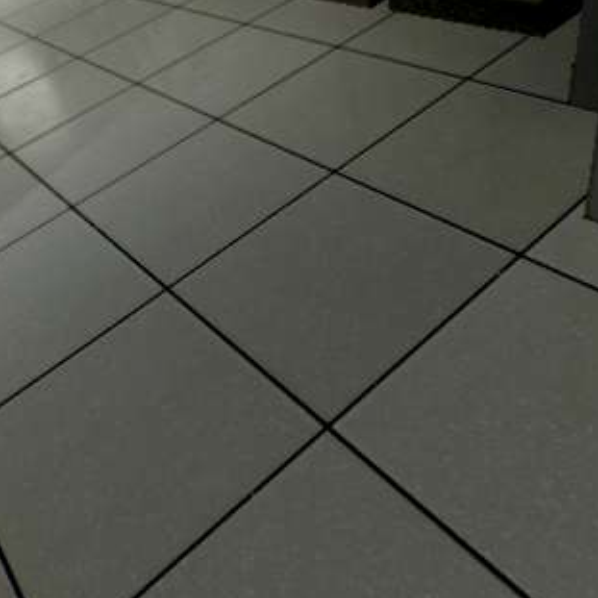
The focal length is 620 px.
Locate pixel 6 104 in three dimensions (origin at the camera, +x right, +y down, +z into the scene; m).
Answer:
(-1.10, -0.73, 2.20)

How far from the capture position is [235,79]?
1958 millimetres

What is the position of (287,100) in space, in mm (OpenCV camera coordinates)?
(-39, -588, 1787)

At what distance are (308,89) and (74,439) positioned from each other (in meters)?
1.22

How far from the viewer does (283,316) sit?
1.18m

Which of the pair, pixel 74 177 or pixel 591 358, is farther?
pixel 74 177

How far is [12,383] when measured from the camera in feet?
3.91

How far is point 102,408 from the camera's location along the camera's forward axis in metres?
1.11

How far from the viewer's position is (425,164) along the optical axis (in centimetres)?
144

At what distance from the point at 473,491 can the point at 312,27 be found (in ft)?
5.74

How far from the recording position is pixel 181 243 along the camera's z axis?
1404 millimetres

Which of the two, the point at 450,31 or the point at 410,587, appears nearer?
the point at 410,587

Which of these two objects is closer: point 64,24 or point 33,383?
point 33,383

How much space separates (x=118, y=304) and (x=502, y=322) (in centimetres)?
76

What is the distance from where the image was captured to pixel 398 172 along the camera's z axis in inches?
56.5

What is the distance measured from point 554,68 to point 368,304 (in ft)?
3.06

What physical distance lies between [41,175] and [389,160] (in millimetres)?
1023

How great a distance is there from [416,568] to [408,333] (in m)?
0.40

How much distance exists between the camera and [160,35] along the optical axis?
93.7 inches

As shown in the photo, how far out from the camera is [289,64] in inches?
77.0

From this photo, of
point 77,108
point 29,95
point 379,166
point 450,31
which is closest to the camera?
point 379,166

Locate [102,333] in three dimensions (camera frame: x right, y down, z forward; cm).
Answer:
(-41, 7, 124)

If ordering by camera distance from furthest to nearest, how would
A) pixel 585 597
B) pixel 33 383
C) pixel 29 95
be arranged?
pixel 29 95
pixel 33 383
pixel 585 597
